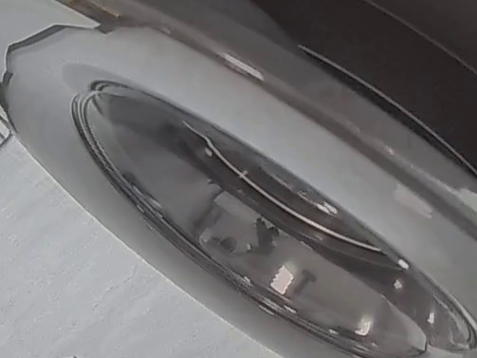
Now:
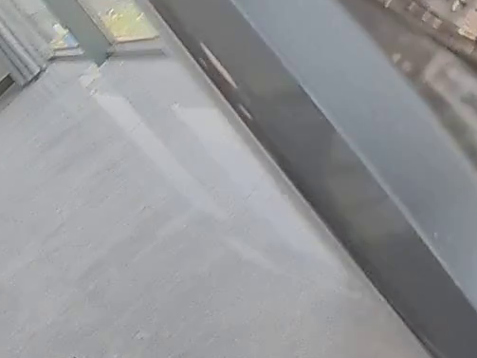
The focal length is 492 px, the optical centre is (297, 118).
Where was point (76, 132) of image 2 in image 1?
[46, 200]
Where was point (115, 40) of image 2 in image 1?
hidden
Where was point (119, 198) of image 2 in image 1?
[89, 274]
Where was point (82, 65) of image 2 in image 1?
hidden
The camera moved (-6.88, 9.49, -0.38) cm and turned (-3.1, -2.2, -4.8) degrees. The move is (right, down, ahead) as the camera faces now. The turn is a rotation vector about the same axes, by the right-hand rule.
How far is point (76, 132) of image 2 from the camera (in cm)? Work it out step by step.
Same point in image 1: (46, 200)
Lens distortion: too large to triangulate
Depth by eye ≈ 200.5 cm
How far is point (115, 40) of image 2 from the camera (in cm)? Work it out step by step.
Same point in image 1: hidden, so can't triangulate
Depth by eye ≈ 258.1 cm
